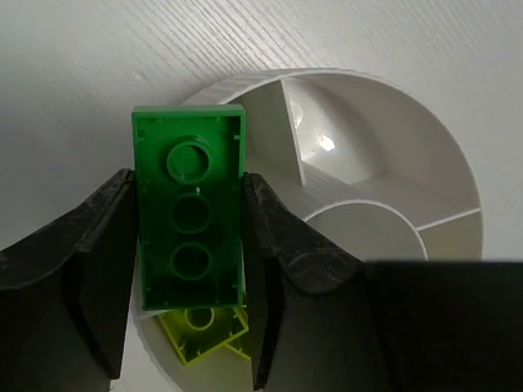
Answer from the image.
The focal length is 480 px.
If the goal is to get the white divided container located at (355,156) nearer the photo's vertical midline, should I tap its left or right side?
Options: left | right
right
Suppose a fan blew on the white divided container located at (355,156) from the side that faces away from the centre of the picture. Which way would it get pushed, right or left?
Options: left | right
left
